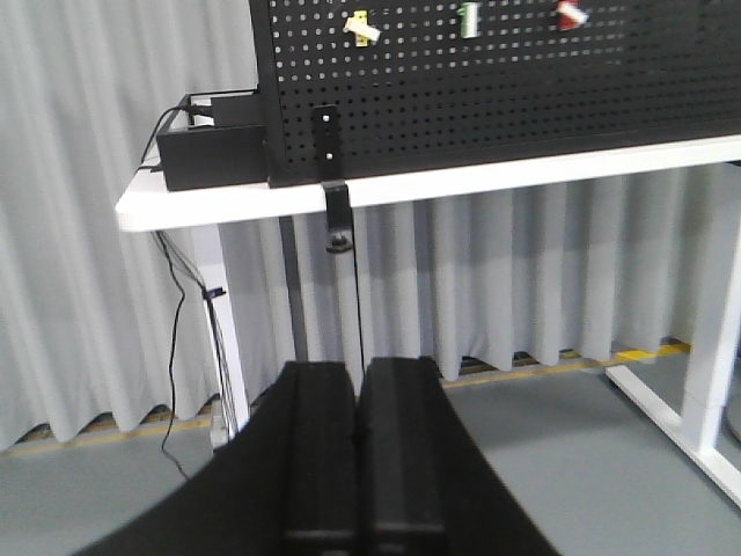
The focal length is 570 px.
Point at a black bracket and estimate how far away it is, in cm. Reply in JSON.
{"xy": [325, 118], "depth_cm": 68.3}
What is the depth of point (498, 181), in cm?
72.5
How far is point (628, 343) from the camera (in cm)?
180.5
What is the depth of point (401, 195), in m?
0.709
